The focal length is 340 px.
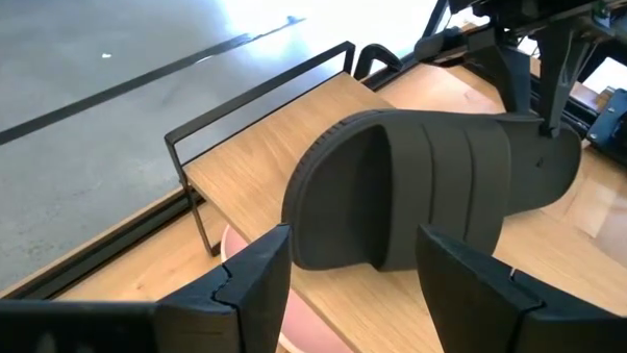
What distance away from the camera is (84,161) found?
56.05 inches

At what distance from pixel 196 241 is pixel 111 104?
1568 millimetres

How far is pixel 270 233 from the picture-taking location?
98 millimetres

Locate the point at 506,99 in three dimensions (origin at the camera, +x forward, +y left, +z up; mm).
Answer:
(277, -160, 64)

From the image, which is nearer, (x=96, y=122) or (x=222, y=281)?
(x=222, y=281)

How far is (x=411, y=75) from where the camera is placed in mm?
623

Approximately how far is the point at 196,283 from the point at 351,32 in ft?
8.413

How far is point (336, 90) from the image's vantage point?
1.145ft

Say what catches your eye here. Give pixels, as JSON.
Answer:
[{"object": "slide", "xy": [427, 188]}, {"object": "dark wire rail", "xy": [260, 90]}]

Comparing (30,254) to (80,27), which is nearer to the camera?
(30,254)

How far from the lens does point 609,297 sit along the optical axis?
0.817 feet

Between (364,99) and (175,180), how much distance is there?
50.05 inches

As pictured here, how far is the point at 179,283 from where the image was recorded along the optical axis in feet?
1.138

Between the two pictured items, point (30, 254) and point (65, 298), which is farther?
point (30, 254)

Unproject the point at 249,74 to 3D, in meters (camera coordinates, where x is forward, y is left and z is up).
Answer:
(1.936, 0.367, 0.583)

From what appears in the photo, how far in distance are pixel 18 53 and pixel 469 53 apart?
226.9 centimetres

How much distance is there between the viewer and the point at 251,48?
2.087 meters

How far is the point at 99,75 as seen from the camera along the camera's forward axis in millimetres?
1738
